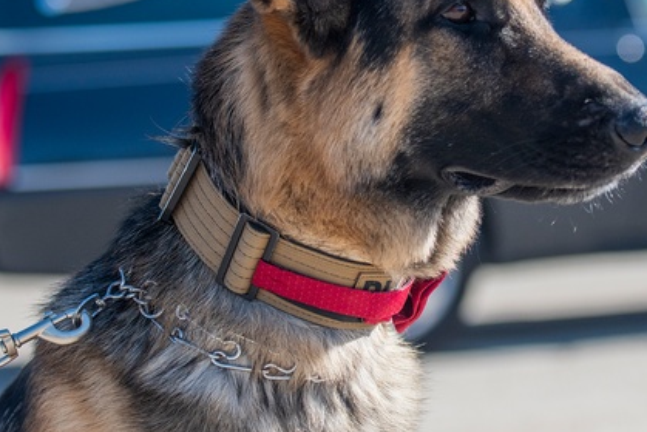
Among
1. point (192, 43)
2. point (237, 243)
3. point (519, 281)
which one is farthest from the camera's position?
point (519, 281)

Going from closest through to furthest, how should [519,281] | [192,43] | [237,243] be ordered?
[237,243] → [192,43] → [519,281]

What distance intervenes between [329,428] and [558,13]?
500cm

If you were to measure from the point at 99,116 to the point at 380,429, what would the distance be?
4703 mm

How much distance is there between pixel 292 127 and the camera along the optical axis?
2.43 metres

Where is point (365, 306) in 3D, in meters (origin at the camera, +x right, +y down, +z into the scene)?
(0.07, 0.15, 2.46)

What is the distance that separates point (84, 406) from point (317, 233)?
469mm

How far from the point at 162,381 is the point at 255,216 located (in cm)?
31

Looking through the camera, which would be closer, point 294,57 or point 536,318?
point 294,57

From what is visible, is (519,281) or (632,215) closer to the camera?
(632,215)

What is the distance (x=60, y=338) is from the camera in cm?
238

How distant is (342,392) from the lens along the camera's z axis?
2407mm

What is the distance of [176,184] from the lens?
2.47 meters

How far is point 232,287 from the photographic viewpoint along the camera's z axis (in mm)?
2394

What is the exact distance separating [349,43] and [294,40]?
104 mm

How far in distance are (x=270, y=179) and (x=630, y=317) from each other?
5.78 meters

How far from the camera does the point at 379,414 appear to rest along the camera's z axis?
2.43m

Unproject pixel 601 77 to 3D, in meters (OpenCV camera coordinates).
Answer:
(0.51, -0.25, 2.62)

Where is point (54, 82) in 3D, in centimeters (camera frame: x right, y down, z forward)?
(-122, -61, 688)

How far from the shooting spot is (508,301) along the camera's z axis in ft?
28.9

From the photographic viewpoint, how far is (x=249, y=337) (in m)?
2.38

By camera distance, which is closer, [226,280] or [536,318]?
[226,280]

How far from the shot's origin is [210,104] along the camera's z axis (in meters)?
2.50
